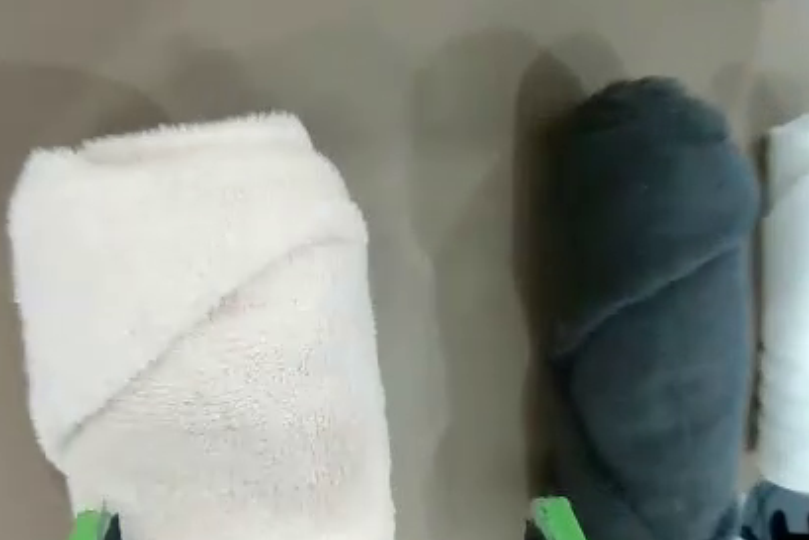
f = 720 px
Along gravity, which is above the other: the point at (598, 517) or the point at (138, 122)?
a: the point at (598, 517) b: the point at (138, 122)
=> a
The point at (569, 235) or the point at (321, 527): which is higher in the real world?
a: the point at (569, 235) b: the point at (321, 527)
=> b
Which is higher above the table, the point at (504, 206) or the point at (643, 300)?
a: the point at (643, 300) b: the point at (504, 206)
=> a
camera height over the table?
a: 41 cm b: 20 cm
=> b
